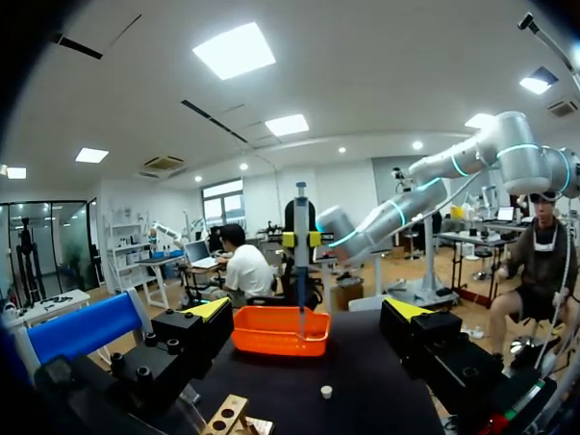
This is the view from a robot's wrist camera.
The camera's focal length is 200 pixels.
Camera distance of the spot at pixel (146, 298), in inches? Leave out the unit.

114

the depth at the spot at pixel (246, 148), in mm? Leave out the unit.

3937

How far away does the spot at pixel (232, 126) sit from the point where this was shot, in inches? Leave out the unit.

112

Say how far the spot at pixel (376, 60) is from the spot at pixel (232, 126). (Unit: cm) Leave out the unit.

223

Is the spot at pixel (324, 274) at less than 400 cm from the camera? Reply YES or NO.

YES.

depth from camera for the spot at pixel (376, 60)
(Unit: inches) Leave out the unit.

59

